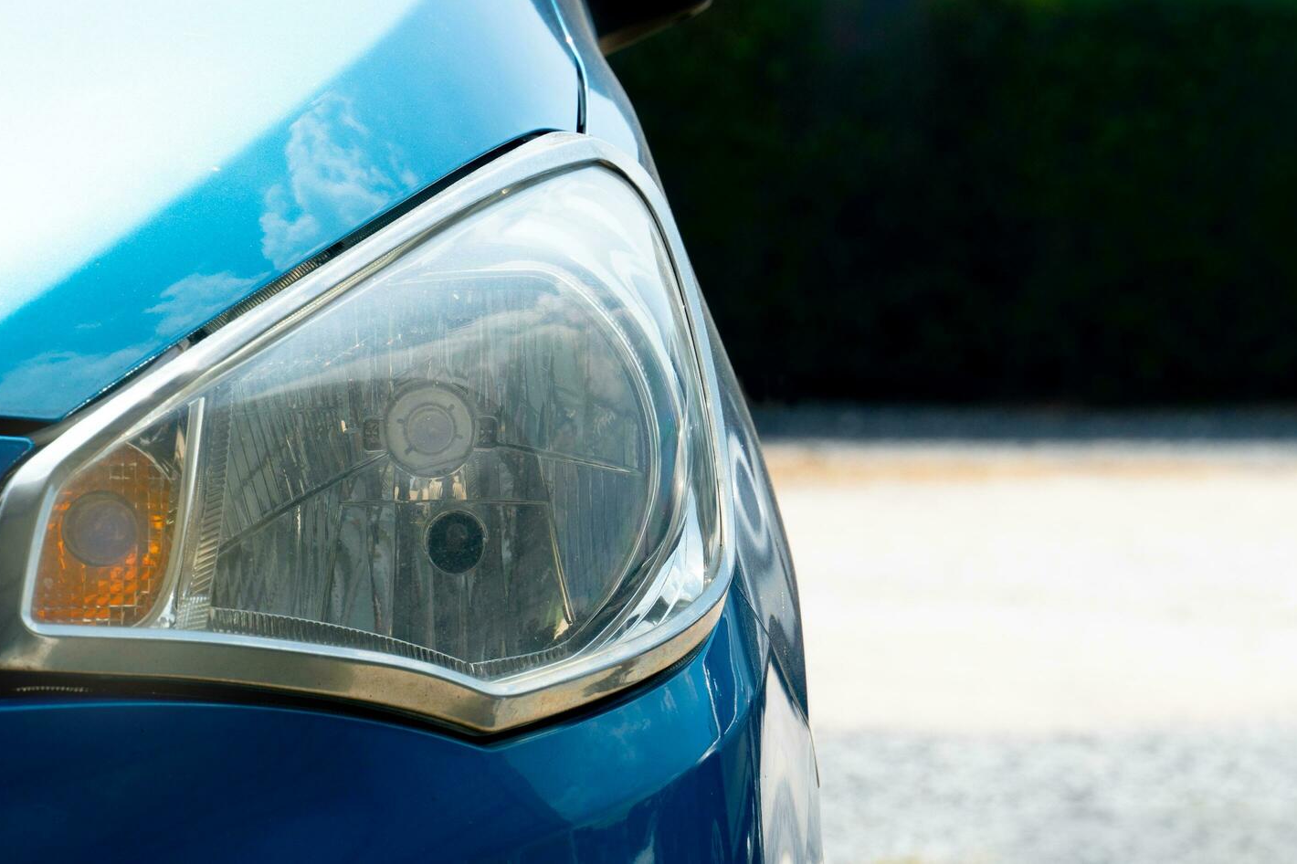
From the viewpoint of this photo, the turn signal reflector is 1.17 meters away.
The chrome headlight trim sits 1.17 meters from the camera.
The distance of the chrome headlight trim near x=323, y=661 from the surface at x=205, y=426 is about 0.14 meters.
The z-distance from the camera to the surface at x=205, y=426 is 1.20 meters.
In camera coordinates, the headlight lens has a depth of 1.24 meters.
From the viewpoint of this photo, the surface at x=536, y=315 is 1.28 meters away.
